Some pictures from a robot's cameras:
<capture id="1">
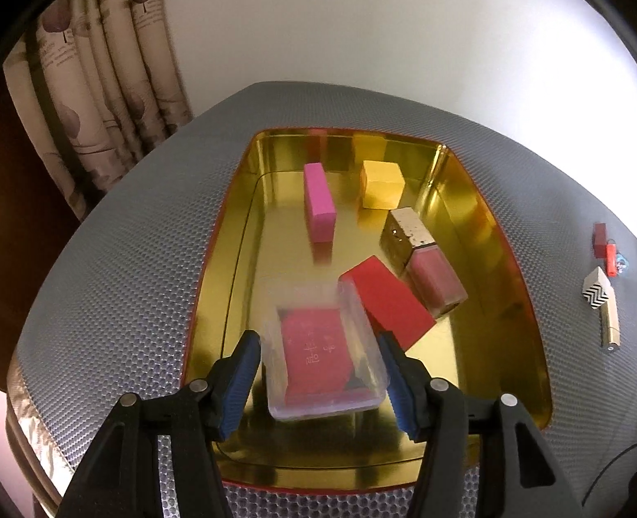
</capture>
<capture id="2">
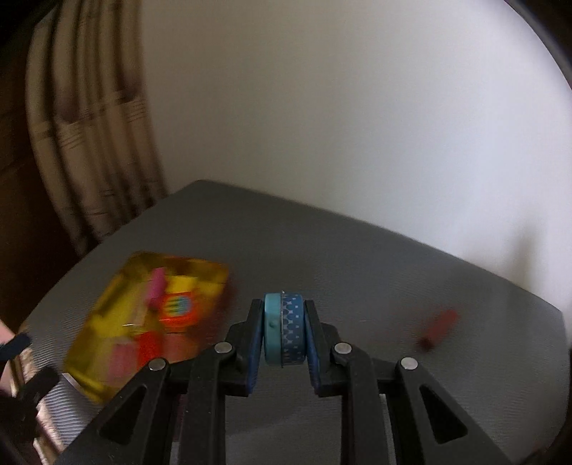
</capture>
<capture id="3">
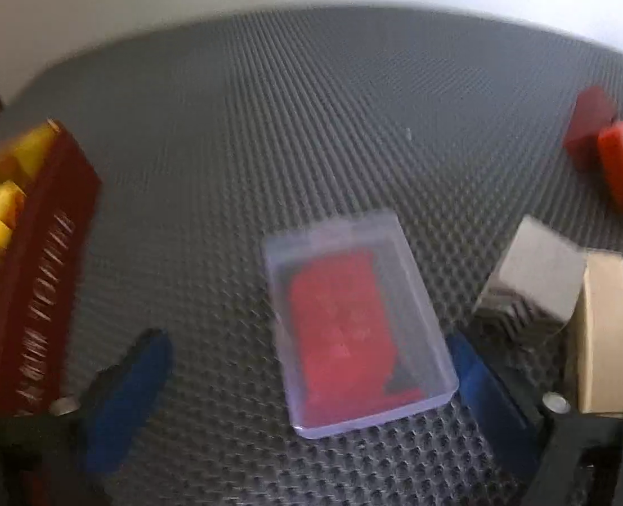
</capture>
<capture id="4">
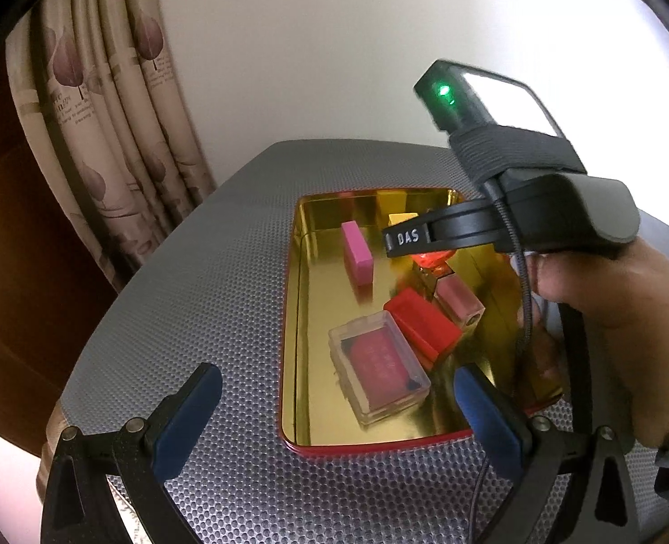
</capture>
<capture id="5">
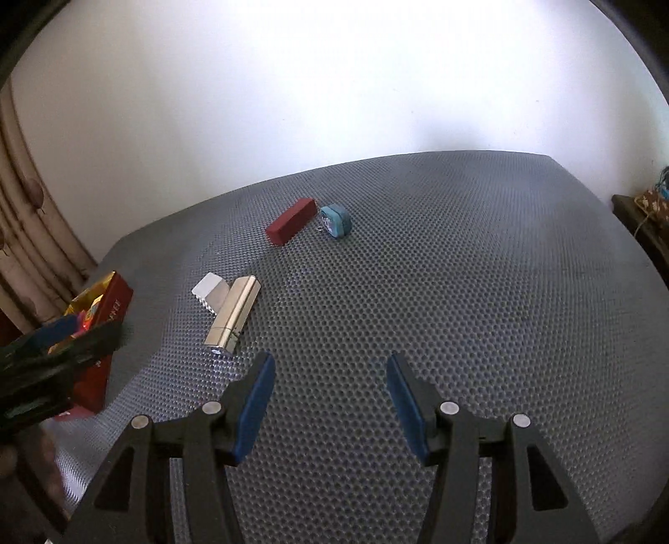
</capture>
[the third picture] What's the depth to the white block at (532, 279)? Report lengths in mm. 101 millimeters
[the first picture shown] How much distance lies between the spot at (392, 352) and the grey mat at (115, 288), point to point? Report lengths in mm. 219 millimeters
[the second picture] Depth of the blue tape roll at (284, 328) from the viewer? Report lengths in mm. 98 millimeters
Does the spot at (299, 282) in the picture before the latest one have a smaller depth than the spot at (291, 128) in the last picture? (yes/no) yes
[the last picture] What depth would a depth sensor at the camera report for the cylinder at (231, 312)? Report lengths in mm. 195 millimeters
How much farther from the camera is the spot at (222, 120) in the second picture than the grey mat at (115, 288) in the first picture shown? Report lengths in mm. 297 millimeters
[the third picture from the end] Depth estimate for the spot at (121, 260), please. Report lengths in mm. 161 millimeters
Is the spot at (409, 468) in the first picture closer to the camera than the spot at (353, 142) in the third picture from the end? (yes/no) yes
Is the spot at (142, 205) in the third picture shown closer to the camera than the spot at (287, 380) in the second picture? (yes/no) yes
